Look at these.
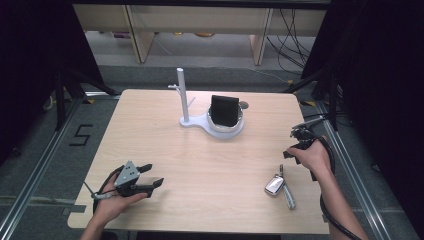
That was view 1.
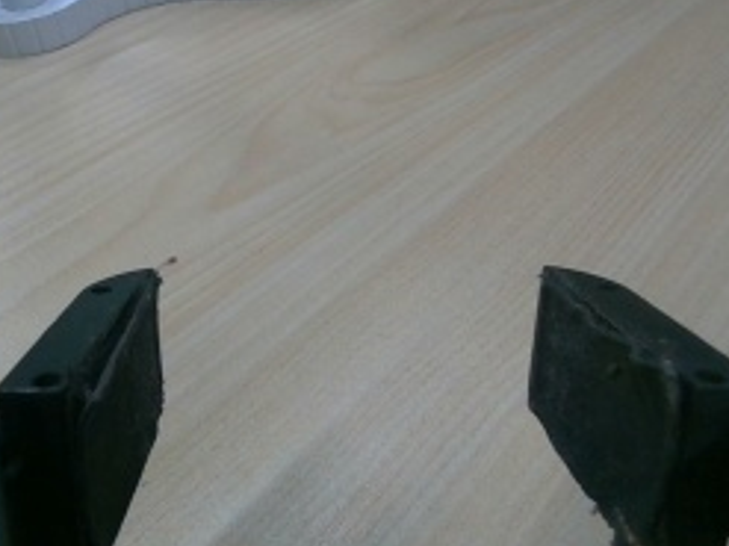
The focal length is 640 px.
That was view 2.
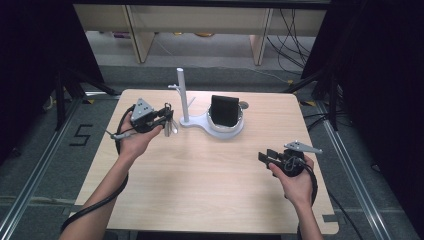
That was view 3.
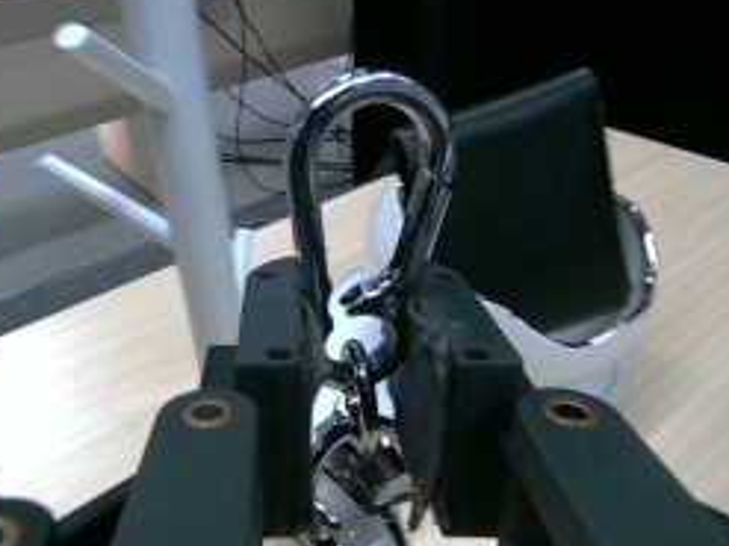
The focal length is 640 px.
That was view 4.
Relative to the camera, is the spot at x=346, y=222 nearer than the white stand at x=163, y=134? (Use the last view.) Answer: Nope.
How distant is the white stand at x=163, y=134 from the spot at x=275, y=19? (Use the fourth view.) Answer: 150.4 cm.
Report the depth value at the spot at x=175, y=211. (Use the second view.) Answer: 19.1 cm.
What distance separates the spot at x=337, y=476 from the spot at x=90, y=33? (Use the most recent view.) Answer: 10.2 cm.
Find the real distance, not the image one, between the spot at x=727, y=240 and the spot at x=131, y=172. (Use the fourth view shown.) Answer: 170.6 cm.
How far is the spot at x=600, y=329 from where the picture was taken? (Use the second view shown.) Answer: 8.6 cm.
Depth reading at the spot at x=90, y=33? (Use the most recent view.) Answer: 12.8 cm.
